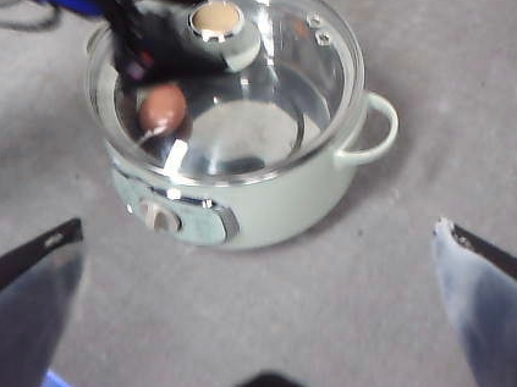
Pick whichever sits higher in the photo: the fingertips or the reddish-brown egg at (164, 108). the reddish-brown egg at (164, 108)
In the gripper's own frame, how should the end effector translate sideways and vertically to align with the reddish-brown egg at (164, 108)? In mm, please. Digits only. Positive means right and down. (-94, 105)
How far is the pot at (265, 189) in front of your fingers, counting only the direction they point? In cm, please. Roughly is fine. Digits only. 26
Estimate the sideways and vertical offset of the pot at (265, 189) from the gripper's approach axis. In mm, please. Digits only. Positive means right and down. (4, 127)
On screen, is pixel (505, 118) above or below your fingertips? above
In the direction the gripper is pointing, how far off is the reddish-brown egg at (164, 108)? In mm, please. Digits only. 391
